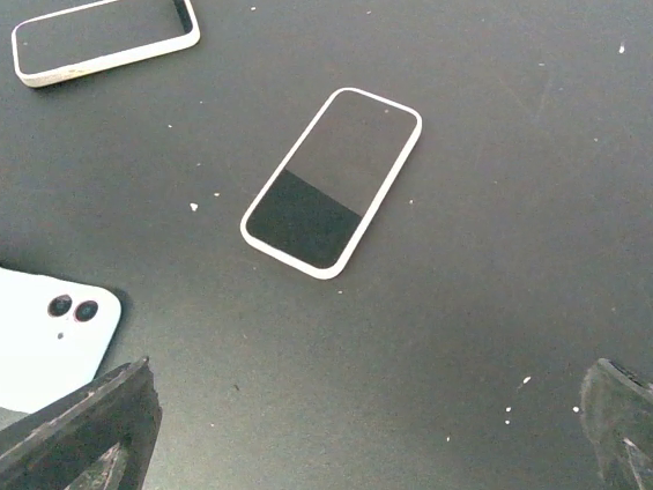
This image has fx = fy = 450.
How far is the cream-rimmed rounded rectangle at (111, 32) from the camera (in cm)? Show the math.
Real size ≈ 15.3 cm
Edges: (14, 58), (194, 11)
Size in pixels = √((194 - 14)² + (58 - 11)²) = 186 px
Distance from the camera = focal length × real size / size in pixels = 450 × 15.3 / 186 = 37.0 cm
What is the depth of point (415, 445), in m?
0.25
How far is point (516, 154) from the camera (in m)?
0.34
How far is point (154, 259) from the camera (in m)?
0.30
